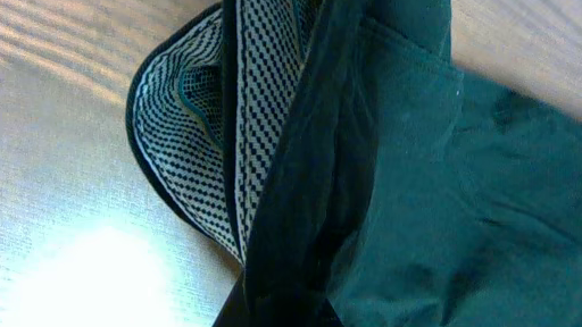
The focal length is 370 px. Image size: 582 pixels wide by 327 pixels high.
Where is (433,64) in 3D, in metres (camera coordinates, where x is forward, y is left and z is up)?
(0.293, -0.112, 0.079)

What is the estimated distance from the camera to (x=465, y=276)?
320 mm

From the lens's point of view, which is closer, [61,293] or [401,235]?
[61,293]

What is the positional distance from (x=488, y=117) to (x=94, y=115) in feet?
1.023

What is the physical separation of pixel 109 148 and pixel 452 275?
28.8cm

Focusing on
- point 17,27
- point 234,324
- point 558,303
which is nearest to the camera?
point 234,324

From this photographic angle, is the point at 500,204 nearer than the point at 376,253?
No

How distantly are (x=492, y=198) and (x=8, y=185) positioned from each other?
37.3 centimetres

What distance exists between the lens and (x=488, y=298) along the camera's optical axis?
0.324m

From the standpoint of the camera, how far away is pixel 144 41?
24.4cm

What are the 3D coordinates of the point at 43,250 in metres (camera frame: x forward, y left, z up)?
(0.228, 0.157, -0.055)

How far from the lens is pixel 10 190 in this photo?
0.727ft

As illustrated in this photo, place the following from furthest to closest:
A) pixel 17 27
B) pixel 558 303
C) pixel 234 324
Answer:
1. pixel 558 303
2. pixel 17 27
3. pixel 234 324

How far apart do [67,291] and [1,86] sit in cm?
13.5

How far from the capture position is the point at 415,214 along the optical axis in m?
0.304

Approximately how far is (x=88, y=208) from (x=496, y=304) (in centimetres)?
33.8

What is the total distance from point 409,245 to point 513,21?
22.6 centimetres

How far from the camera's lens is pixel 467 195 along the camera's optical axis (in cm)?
32.6

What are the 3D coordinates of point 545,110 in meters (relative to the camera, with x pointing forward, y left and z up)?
(0.343, -0.233, 0.049)

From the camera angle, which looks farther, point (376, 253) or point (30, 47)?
point (376, 253)

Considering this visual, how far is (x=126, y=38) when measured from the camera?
0.240 m

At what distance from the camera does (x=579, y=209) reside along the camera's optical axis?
0.364 m

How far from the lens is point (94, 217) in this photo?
0.236 m
